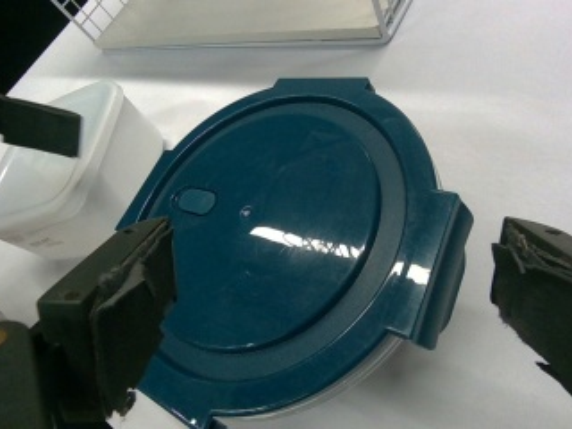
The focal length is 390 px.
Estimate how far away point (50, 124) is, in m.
0.206
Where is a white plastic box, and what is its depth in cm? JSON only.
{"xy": [56, 199], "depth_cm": 24.0}
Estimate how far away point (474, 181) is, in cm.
20.1
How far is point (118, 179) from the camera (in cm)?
27.0
